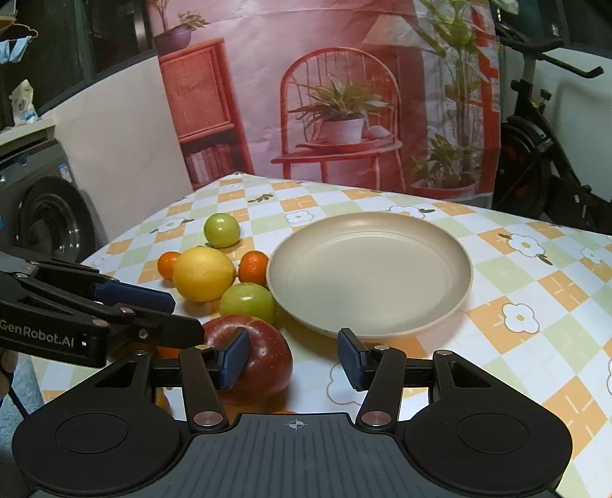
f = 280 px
* **depth at the green fruit located at (248, 302) (cm):** 22
* **distance camera to the bare beige plate located at (451, 268) (cm):** 25
* **depth reading for the lemon located at (203, 274) (cm):** 26
* **measured depth of the spot at (366, 368) (cm):** 10
* **the checked tablecloth located at (536, 290) / the red apple located at (264, 356) distance (cm):** 27
* **the spot at (474, 403) to the bare beige plate located at (451, 268) straight line (cm):** 23
* **the checked tablecloth located at (536, 290) depth estimate (cm):** 21
